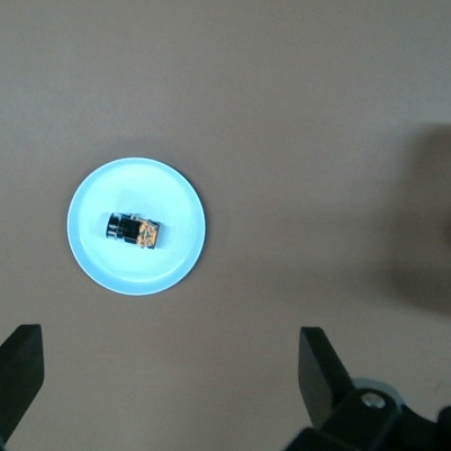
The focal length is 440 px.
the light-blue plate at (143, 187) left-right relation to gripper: left
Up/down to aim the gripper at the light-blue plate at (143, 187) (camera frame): up
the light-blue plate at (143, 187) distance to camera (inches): 23.5
